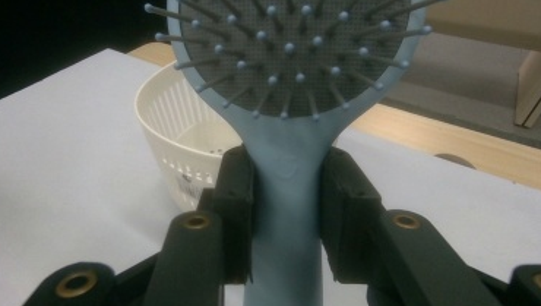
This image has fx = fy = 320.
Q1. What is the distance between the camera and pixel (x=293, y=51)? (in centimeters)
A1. The camera is 8.2 centimeters from pixel (x=293, y=51).

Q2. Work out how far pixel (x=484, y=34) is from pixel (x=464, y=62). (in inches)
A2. I'd say 22.6 inches.

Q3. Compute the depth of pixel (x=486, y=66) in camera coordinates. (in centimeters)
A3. Close to 179.1 centimeters.

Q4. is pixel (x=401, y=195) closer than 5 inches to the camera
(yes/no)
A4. No

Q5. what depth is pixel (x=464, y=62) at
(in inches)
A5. It's 72.2 inches away.

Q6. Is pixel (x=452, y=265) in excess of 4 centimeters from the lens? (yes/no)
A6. Yes

